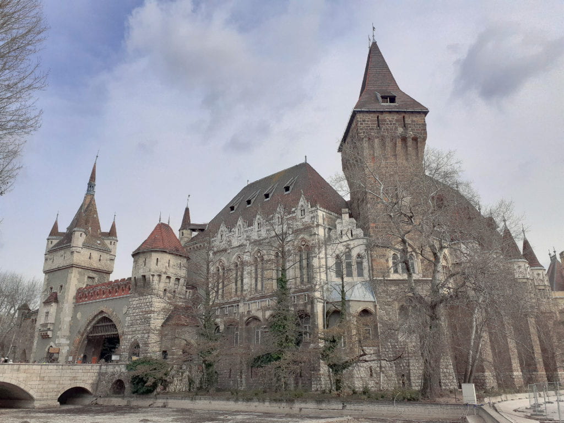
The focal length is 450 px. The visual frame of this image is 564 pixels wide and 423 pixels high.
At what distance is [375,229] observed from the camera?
86.0 feet

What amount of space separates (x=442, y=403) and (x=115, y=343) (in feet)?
94.6

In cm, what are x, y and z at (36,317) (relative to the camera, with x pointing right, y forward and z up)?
(-2208, 4078, -954)

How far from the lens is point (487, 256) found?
17.2m

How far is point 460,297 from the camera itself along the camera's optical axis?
1738 centimetres

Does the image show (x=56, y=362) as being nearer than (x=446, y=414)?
No

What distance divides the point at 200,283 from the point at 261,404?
9658 mm

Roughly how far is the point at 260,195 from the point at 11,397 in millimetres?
20623

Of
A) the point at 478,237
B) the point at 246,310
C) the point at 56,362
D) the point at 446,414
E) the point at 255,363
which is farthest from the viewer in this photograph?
the point at 56,362

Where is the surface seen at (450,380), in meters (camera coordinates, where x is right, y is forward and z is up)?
(8.26, 22.25, -8.31)

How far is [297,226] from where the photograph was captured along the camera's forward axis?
28.5m

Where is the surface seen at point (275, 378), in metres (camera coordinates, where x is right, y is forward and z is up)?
(-0.33, 21.66, -7.96)

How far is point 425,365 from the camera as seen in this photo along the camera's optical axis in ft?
54.1

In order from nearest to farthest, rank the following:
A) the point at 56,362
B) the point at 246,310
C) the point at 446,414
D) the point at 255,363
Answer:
the point at 446,414, the point at 255,363, the point at 246,310, the point at 56,362

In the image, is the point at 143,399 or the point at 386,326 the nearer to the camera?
the point at 386,326

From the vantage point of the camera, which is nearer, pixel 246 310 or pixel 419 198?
pixel 419 198

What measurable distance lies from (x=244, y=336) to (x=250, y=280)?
3734 millimetres

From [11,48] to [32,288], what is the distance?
164ft

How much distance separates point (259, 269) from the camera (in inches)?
1175

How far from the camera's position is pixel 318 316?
24891 mm

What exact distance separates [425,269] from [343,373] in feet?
27.0

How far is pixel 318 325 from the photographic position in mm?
24469

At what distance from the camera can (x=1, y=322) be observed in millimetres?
45625
